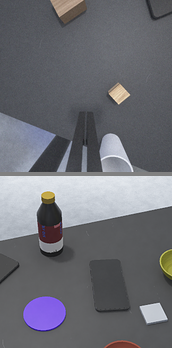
Query: How far away does the cup at (115, 150) sit from the point where this was shot?
[A] 8 inches
[B] 4 inches
Result: [A]
Query: Compared to the cube at (118, 93), how much farther from the lens is point (21, 79)?
[A] 2 inches
[B] 3 inches
Result: [B]
Query: How far from the camera would you say the block at (69, 8) is?
[A] 1 inch
[B] 4 inches
[C] 2 inches
[D] 8 inches
Result: [D]
Query: From the camera's point of view, is point (99, 90) more than 7 inches away?
[A] No
[B] Yes
Result: [B]
Query: Along the viewing direction, how far away is point (76, 43)?
[A] 18 inches
[B] 10 inches
Result: [B]
